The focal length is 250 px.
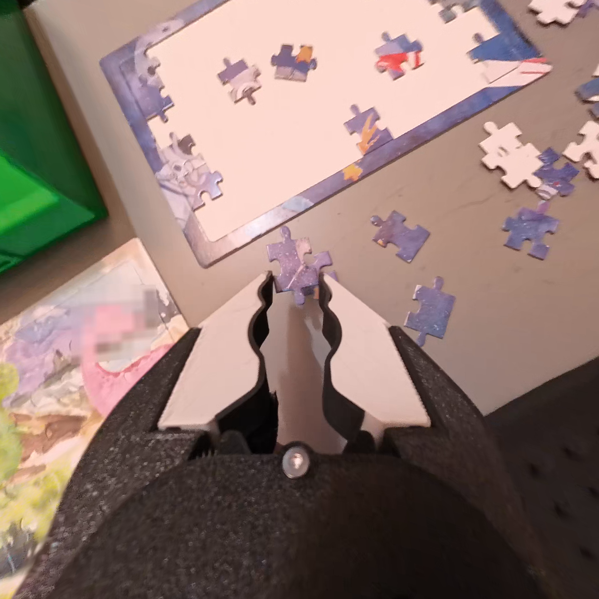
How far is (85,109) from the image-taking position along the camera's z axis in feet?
0.72

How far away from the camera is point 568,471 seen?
14.2cm

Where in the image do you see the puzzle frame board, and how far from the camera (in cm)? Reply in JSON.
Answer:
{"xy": [437, 129], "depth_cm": 19.0}

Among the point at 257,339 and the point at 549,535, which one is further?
the point at 549,535

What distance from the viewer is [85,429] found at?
18.8 cm

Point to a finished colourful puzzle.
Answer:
(65, 356)

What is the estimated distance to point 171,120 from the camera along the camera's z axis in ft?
0.70

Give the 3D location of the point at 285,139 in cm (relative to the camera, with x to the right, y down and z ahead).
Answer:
(-1.1, -12.8, 20.1)

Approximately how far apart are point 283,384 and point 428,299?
11.9 centimetres

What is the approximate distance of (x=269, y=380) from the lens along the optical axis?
0.597 feet

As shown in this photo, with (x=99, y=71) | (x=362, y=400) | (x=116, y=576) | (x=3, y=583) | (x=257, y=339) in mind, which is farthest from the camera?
(x=99, y=71)

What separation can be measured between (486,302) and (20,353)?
1.164 feet

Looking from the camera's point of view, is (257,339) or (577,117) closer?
(257,339)

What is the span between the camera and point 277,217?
0.19m

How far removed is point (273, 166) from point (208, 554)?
0.22m

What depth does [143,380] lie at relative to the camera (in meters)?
0.07

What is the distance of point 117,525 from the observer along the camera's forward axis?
43mm

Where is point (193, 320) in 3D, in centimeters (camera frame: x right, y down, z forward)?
(-8.1, 1.6, 19.2)

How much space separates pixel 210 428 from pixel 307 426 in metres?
0.13
